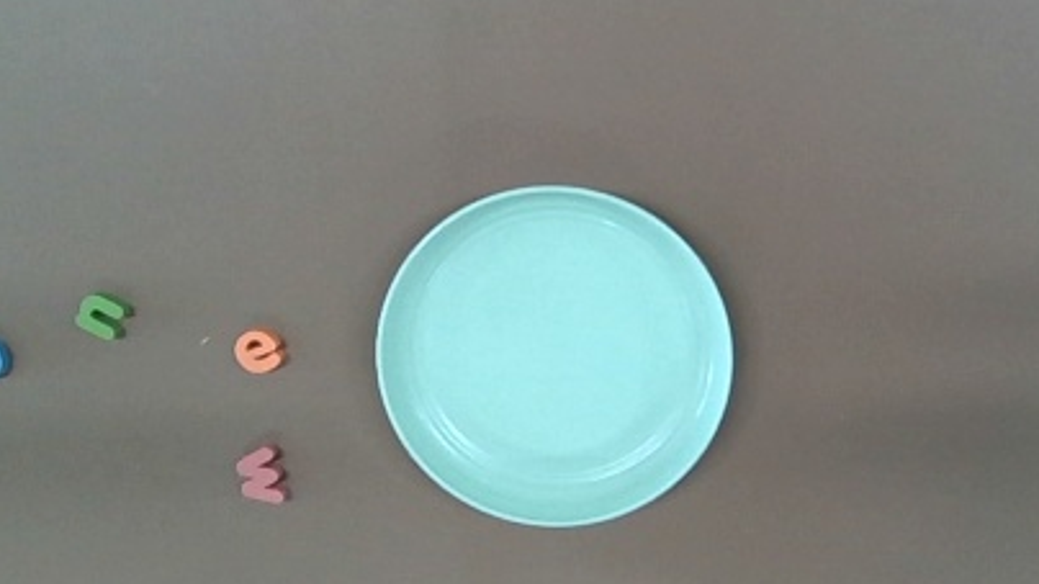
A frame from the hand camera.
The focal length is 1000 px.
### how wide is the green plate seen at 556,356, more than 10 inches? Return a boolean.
False

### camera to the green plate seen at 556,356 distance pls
From where the picture was taken, the green plate seen at 556,356 is about 0.575 meters away.

